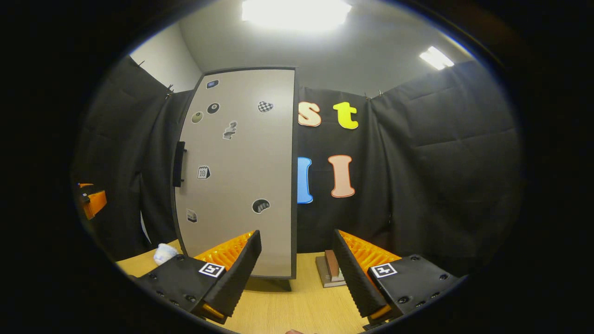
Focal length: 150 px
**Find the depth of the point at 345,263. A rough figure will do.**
0.09 m

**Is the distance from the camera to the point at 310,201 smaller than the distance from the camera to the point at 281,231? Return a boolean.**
false

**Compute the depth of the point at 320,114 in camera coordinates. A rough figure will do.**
1.03 m

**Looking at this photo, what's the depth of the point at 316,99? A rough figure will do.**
1.05 m

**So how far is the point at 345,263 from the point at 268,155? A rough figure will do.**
0.33 m

